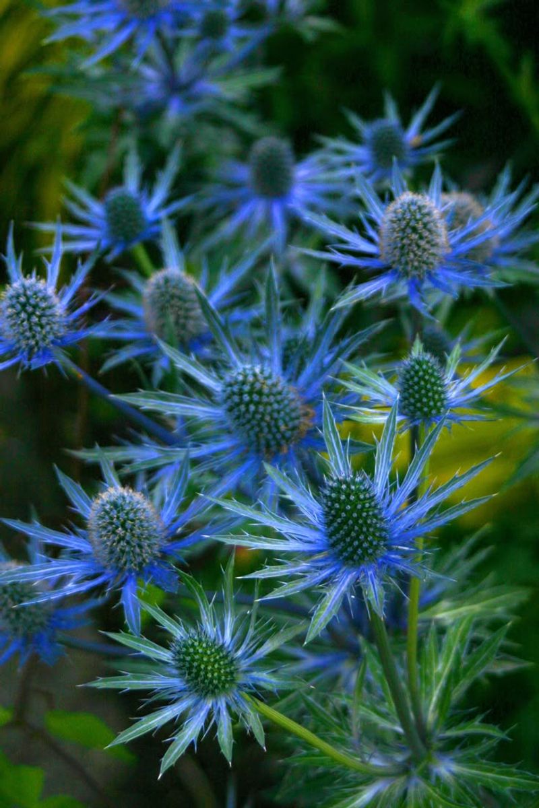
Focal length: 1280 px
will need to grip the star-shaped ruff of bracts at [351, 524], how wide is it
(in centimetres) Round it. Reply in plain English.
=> It measures about 7cm.
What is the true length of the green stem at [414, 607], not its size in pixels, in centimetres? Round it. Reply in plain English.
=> I'd guess 9cm.
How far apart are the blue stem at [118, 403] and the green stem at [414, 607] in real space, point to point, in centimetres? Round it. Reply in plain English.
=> 11cm
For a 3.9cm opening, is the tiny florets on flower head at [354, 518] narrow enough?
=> yes
